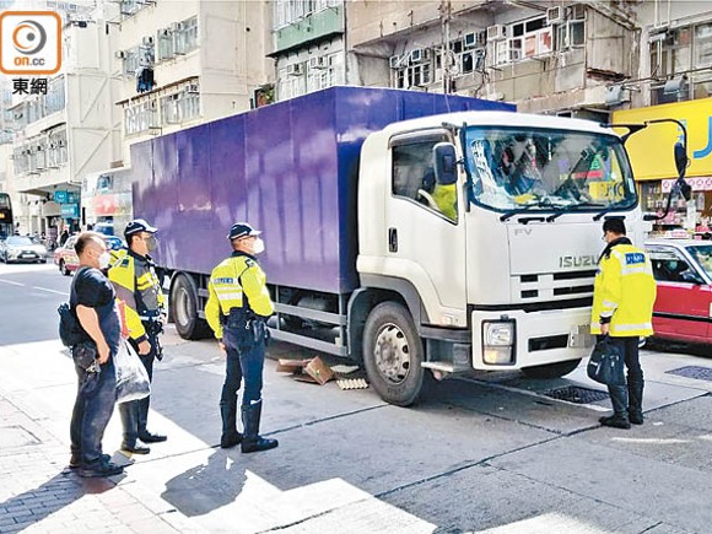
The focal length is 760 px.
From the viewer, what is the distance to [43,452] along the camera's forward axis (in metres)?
6.17

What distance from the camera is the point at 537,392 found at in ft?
26.6

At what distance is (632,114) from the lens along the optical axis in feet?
60.8

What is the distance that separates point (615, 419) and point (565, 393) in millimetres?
1308

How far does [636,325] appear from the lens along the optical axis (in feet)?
21.9

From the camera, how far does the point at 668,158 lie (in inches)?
704

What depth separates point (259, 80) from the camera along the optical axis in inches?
1418

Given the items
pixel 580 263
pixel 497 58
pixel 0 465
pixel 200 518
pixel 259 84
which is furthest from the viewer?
pixel 259 84

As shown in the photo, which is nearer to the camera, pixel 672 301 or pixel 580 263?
pixel 580 263

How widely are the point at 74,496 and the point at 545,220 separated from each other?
4.41m

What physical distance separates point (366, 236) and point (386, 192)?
1.80ft

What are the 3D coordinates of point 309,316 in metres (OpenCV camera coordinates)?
(-0.53, 0.56, 8.77)

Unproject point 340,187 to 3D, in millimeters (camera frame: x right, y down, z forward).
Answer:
(-161, -836, 8000)

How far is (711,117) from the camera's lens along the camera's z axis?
1693 centimetres

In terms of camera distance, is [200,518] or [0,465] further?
[0,465]

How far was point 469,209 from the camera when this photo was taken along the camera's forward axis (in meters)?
6.66

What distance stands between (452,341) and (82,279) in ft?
10.6

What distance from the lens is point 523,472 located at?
564cm

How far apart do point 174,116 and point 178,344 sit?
2654 cm

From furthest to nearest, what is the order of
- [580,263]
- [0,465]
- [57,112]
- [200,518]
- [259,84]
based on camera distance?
[57,112] > [259,84] > [580,263] > [0,465] > [200,518]

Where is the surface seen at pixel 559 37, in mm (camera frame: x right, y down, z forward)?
(5183, -5856, 19472)

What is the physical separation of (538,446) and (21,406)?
16.6 feet

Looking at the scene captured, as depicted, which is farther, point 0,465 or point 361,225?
point 361,225
